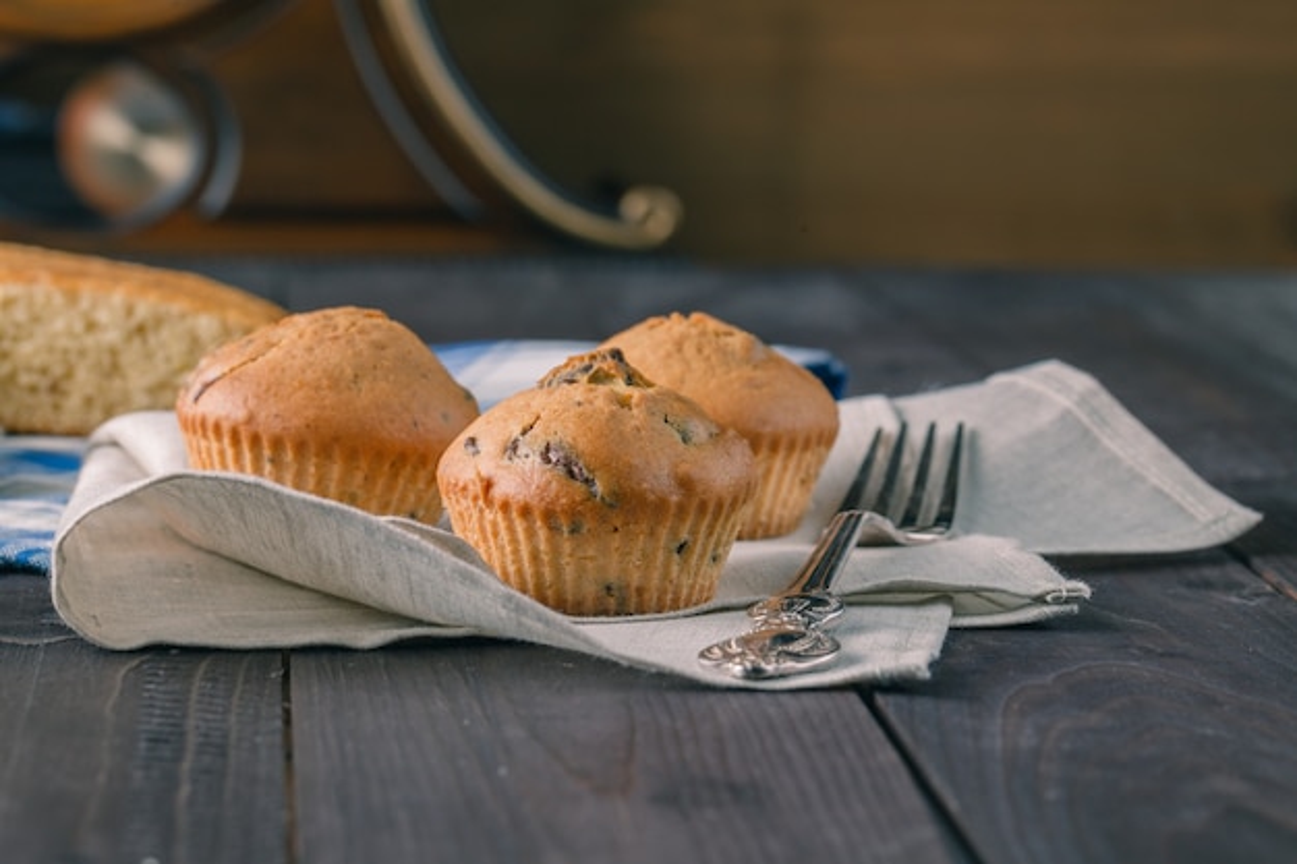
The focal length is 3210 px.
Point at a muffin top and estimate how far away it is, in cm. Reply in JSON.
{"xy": [599, 446], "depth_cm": 72.4}
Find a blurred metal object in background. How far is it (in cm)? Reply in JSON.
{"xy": [129, 141], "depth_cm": 136.5}
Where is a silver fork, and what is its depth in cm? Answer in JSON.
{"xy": [813, 581], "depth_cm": 73.7}
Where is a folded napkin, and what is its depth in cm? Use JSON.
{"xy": [442, 587], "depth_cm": 69.9}
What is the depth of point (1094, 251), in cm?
162.1
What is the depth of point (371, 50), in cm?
138.9
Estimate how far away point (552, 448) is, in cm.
72.7
